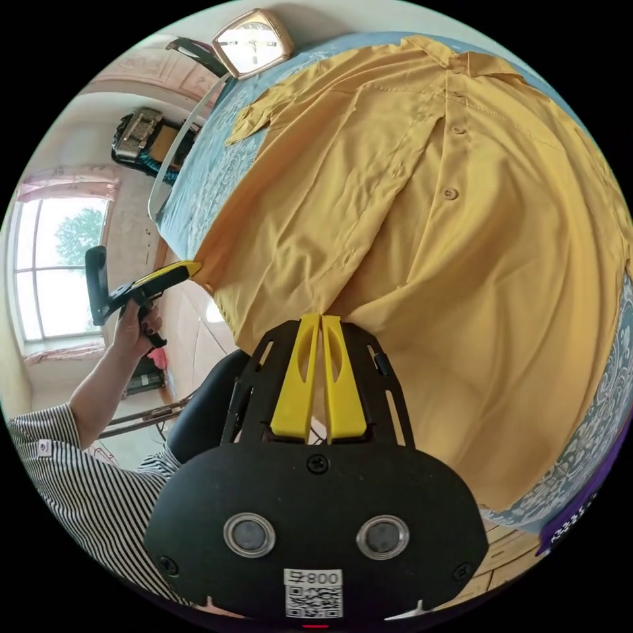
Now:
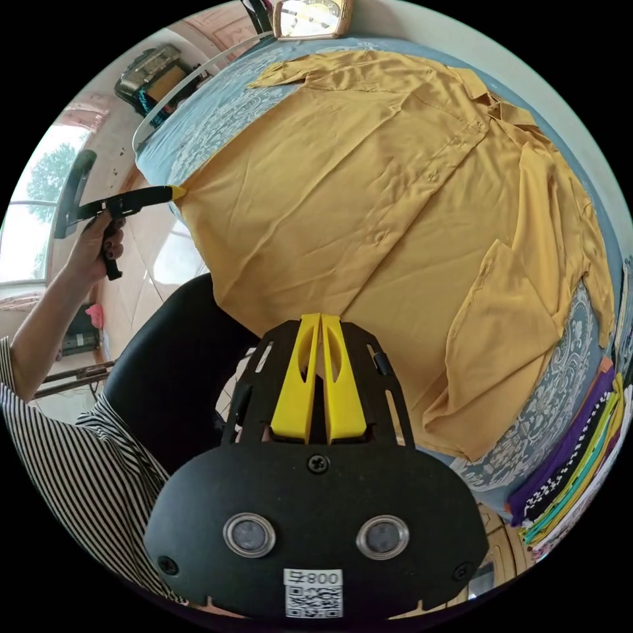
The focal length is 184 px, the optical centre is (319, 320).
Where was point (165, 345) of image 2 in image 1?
[211, 412]
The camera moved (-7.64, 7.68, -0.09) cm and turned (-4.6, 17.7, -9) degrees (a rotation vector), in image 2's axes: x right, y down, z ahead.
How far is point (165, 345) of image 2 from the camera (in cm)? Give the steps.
Match in image 1: (211, 412)
Lens distortion: too large to triangulate
Depth by eye ~ 22.9 cm
